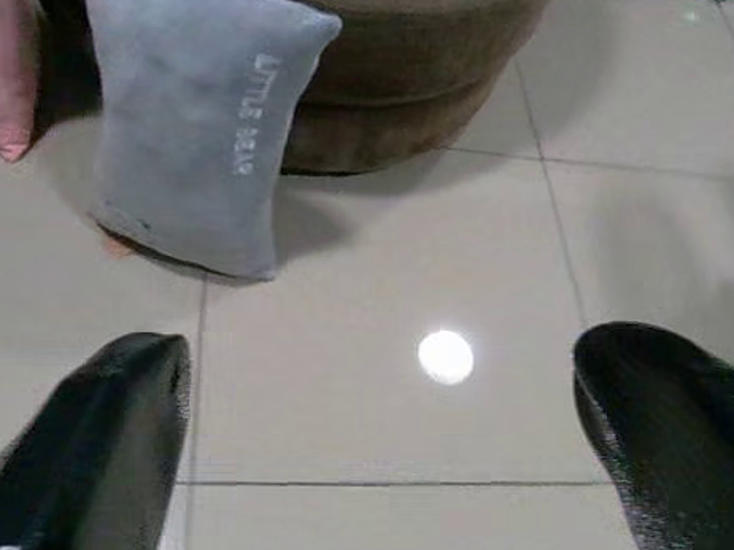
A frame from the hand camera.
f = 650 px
How far is the spot at (46, 85) from where the picture was taken? Report lengths in centimeters.
=> Approximately 101.9 centimetres
From where this photo was taken, how far away is the spot at (229, 113)? Report lengths in centimeters.
=> Approximately 66.8 centimetres
From the camera's point of view, is the spot at (445, 215) or the spot at (197, 283) farther away?
=> The spot at (445, 215)
In terms of distance to the camera, which is greater: the spot at (243, 512) or the spot at (615, 204)?
=> The spot at (615, 204)
I need to know: is the spot at (682, 290) over 200 centimetres from the camera? Answer yes or no.
=> No
